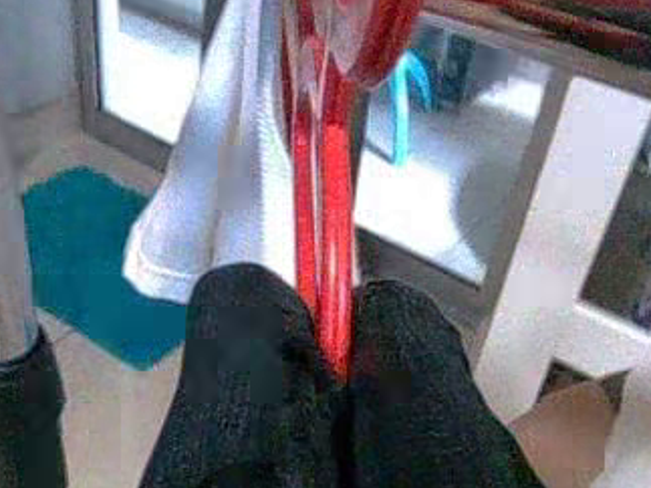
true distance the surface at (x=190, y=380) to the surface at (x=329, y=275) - 0.021 m
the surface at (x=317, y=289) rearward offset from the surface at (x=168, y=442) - 0.021 m
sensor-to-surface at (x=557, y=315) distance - 0.733 m
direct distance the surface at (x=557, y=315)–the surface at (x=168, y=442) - 0.701 m
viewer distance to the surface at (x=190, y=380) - 0.072 m
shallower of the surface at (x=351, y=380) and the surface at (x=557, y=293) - the surface at (x=351, y=380)
